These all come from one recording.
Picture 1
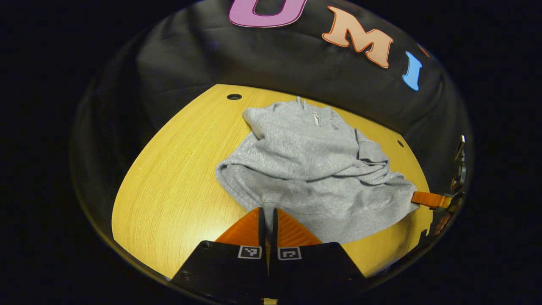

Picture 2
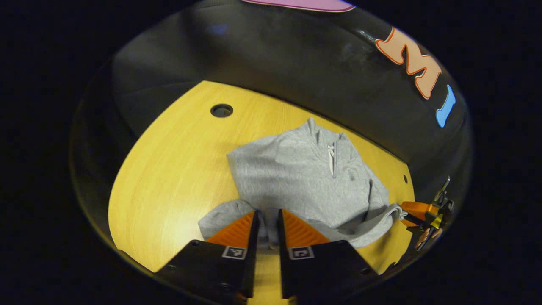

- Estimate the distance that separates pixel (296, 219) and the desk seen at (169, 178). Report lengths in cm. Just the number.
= 20.7
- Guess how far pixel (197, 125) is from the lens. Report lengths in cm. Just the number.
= 25.7
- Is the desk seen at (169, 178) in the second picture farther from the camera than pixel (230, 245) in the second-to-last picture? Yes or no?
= yes
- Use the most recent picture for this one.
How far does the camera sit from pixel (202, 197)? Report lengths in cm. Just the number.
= 18.3
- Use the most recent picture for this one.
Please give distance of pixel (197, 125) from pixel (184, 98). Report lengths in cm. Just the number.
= 13.4
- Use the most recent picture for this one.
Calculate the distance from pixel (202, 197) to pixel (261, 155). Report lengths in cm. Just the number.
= 12.8
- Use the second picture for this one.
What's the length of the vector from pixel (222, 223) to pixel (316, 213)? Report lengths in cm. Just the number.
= 15.1
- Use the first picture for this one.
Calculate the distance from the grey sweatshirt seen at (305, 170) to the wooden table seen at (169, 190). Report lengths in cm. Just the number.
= 23.9
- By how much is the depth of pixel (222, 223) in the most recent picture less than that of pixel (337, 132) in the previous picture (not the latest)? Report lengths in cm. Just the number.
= 16.9
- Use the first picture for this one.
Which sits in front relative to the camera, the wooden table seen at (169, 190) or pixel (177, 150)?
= wooden table seen at (169, 190)
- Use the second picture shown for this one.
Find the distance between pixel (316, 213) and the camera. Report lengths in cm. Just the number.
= 20.4
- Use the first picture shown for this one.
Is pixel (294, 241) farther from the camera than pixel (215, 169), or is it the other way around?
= pixel (215, 169)
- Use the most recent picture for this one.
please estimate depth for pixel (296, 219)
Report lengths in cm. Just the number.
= 11.7
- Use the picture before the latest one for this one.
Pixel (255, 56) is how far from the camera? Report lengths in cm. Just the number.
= 38.9
